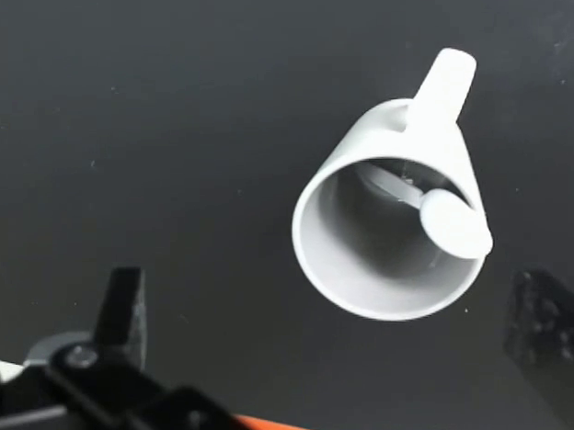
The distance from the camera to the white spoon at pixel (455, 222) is 31 centimeters.
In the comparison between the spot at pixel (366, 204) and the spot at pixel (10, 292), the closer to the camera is the spot at pixel (366, 204).
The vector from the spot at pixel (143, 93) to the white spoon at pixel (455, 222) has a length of 24 centimeters.
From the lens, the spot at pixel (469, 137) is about 42 centimeters away.
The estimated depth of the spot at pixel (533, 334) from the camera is 16 centimeters.
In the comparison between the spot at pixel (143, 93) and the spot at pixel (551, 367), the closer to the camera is the spot at pixel (551, 367).
